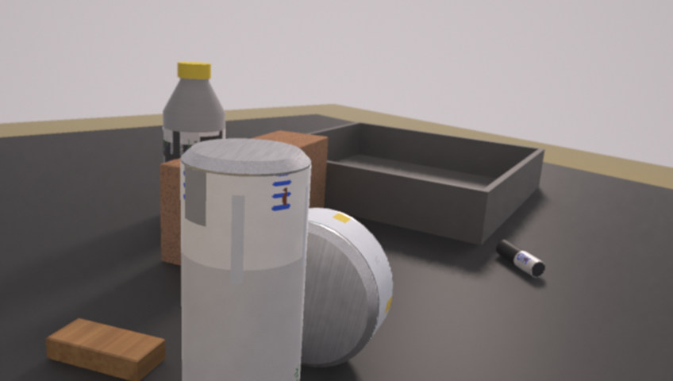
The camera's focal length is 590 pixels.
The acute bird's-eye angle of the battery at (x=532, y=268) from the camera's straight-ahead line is 19°.
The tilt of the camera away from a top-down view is 75°.
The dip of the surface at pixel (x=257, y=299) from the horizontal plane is 90°.
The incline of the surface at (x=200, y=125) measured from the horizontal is 90°.
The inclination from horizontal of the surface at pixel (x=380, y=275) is 66°.
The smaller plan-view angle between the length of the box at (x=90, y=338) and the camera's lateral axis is 18°.
